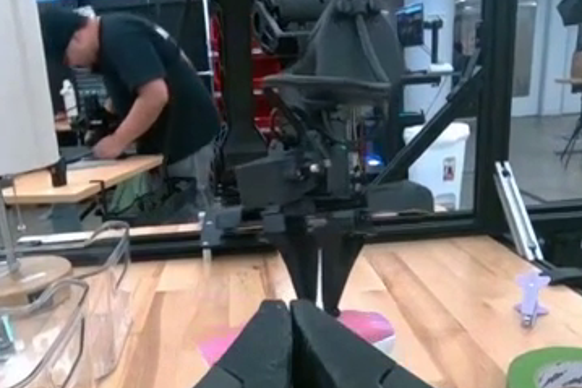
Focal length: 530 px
<question>Which way should I slide the picture under the crop box to centre the green tape roll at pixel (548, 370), right or left?</question>
<answer>left</answer>
<question>In a list sorted by increasing x-coordinate, would an object exactly at the image centre come after or before the green tape roll?</question>
<answer>before</answer>
